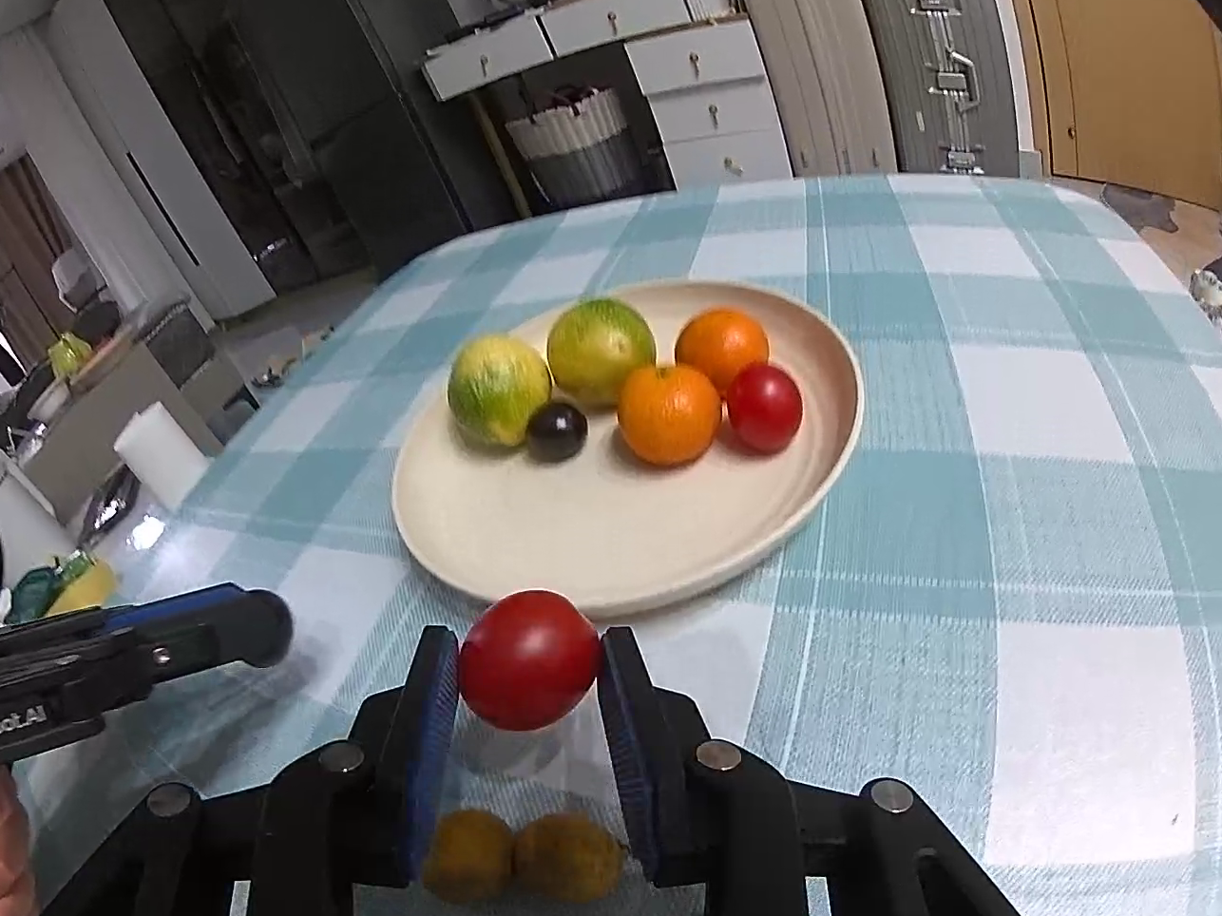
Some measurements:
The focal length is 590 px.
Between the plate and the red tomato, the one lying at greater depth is the plate.
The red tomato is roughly 3.0 centimeters across.
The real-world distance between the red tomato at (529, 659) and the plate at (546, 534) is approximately 11.4 centimeters.
